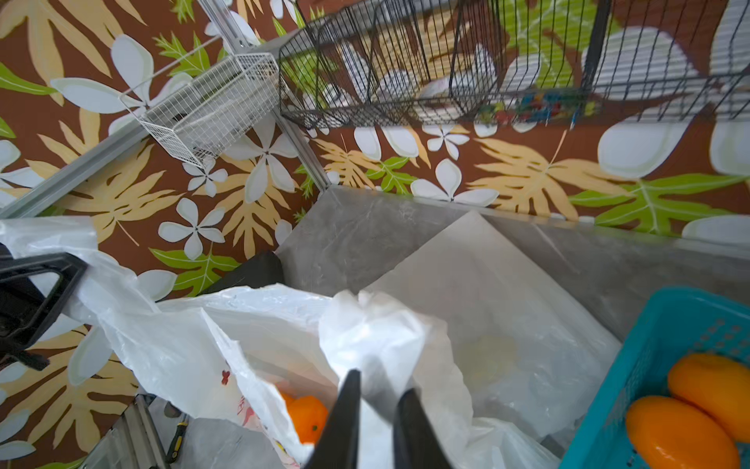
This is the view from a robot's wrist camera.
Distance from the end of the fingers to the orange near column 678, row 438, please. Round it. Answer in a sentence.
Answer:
The distance from the fingertips to the orange near column 678, row 438 is 35 cm.
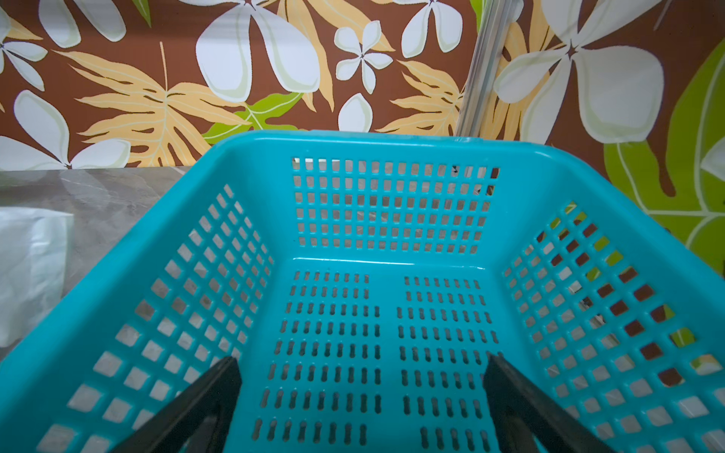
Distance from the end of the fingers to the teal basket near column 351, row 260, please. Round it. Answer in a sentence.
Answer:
The distance from the fingertips to the teal basket is 17 cm.
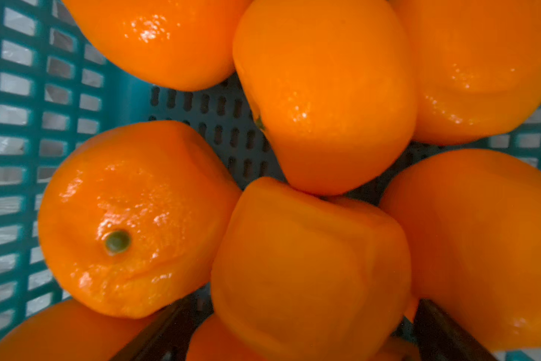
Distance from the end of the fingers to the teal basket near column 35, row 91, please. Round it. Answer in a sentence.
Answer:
The distance from the fingertips to the teal basket is 14 cm.
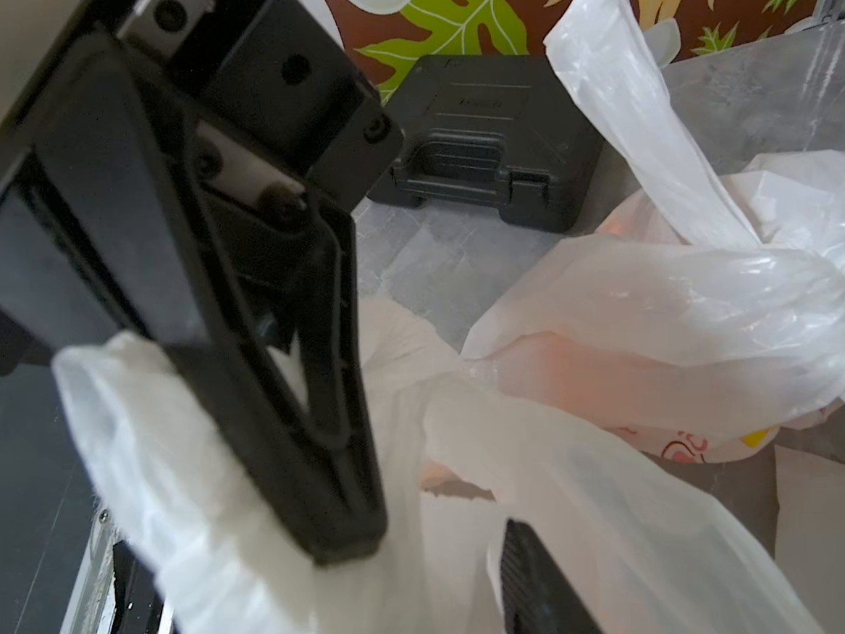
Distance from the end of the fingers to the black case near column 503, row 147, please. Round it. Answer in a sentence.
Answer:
The distance from the fingertips to the black case is 40 cm.
